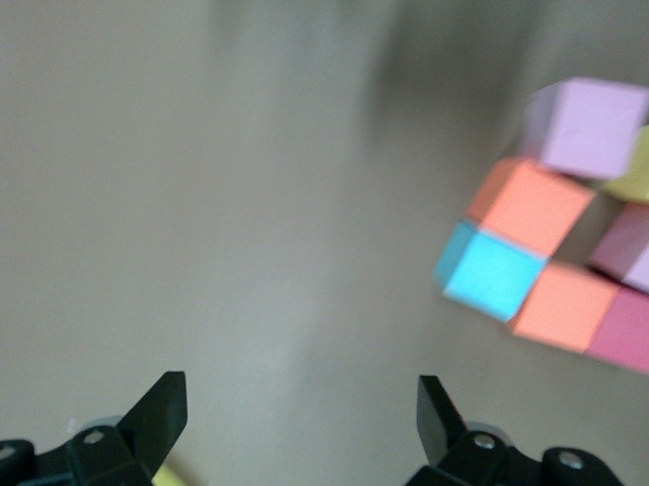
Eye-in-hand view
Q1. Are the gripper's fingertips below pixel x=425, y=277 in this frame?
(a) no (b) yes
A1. b

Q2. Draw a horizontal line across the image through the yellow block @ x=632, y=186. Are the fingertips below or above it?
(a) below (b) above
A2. a

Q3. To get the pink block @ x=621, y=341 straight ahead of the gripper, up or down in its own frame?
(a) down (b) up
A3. a

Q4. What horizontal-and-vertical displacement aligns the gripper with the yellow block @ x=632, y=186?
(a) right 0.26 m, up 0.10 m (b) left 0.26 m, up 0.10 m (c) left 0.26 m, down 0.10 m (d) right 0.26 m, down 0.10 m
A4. a

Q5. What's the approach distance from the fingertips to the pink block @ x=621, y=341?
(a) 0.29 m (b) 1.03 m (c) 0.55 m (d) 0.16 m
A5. d

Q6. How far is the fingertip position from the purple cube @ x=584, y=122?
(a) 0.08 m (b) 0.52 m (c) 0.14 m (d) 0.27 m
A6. d

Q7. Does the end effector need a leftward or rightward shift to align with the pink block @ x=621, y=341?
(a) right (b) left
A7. a

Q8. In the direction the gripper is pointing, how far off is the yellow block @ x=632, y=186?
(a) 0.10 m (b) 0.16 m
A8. b

